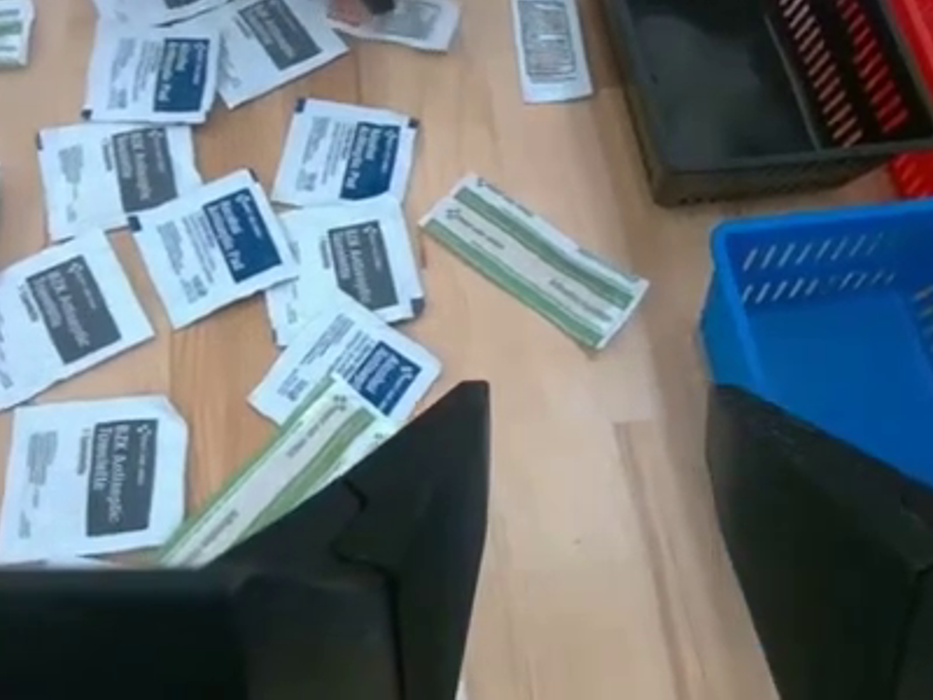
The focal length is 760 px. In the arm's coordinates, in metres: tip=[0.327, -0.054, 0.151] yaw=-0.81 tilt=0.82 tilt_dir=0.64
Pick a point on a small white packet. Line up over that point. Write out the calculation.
Small white packet: at (94, 486)
Going straight down, the gripper lands at: (497, 547)
Gap right in the picture ≈ -0.133 m
Gap up in the picture ≈ 0.016 m
Picture right, in the arm's axes = (cos(yaw), sin(yaw)) = (cos(-0.81), sin(-0.81)) = (0.689, -0.724)
Picture up, in the arm's axes = (-sin(yaw), cos(yaw)) = (0.724, 0.689)
Move = gap right · picture right + gap up · picture up = -0.133 · (0.689, -0.724) + 0.016 · (0.724, 0.689) = (-0.080, 0.107) m
New position = tip + move = (0.327, -0.054) + (-0.080, 0.107) = (0.247, 0.053) m
Length of the move = √((-0.080)² + 0.107²) = 0.134 m
Lined up to begin with (within 0.02 m)? 0.134 ≥ 0.02, so no
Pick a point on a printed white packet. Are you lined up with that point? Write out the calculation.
Printed white packet: at (115, 166)
Going straight down, the gripper lands at: (497, 547)
Gap right in the picture ≈ -0.152 m
Gap up in the picture ≈ 0.138 m
Picture right, in the arm's axes = (cos(yaw), sin(yaw)) = (cos(-0.81), sin(-0.81)) = (0.689, -0.724)
Picture up, in the arm's axes = (-sin(yaw), cos(yaw)) = (0.724, 0.689)
Move = gap right · picture right + gap up · picture up = -0.152 · (0.689, -0.724) + 0.138 · (0.724, 0.689) = (-0.005, 0.205) m
New position = tip + move = (0.327, -0.054) + (-0.005, 0.205) = (0.322, 0.151) m
Length of the move = √((-0.005)² + 0.205²) = 0.205 m
Lined up (within 0.02 m)? 0.205 ≥ 0.02, so no
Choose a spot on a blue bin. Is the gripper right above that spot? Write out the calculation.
Blue bin: at (882, 323)
Going straight down, the gripper lands at: (497, 547)
Gap right in the picture ≈ 0.153 m
Gap up in the picture ≈ 0.086 m
Picture right, in the arm's axes = (cos(yaw), sin(yaw)) = (cos(-0.81), sin(-0.81)) = (0.689, -0.724)
Picture up, in the arm's axes = (-sin(yaw), cos(yaw)) = (0.724, 0.689)
Move = gap right · picture right + gap up · picture up = 0.153 · (0.689, -0.724) + 0.086 · (0.724, 0.689) = (0.168, -0.052) m
New position = tip + move = (0.327, -0.054) + (0.168, -0.052) = (0.495, -0.106) m
Length of the move = √(0.168² + (-0.052)²) = 0.176 m
Lined up (within 0.02 m)? 0.176 ≥ 0.02, so no
